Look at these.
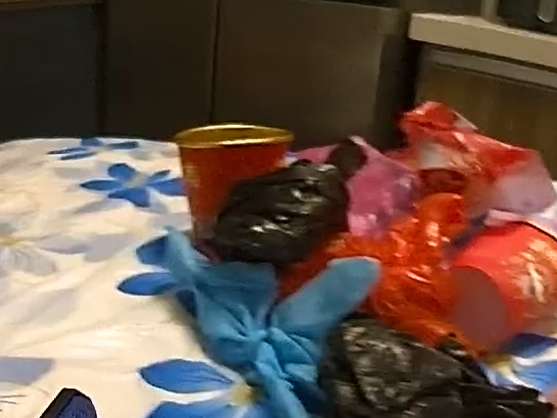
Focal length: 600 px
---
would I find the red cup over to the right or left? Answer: right
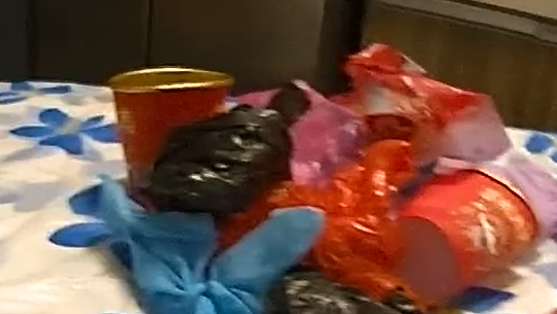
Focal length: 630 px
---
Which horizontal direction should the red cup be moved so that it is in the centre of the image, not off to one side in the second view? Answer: left
